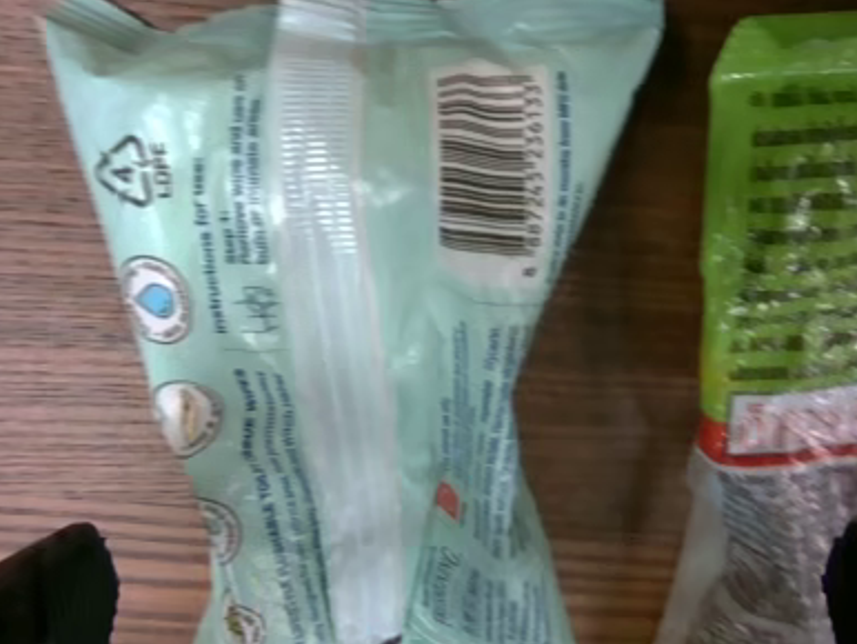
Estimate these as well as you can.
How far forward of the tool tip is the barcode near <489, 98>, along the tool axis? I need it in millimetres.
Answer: 17 millimetres.
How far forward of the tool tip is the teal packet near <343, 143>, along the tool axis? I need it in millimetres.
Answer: 14 millimetres.
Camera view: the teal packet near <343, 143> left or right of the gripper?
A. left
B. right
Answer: A.
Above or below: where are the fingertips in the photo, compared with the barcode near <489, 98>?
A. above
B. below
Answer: B.
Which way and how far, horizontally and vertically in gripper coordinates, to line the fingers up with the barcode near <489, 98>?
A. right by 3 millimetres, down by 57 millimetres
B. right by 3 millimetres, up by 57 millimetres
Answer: B.
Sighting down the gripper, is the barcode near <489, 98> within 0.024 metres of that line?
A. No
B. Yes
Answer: A.
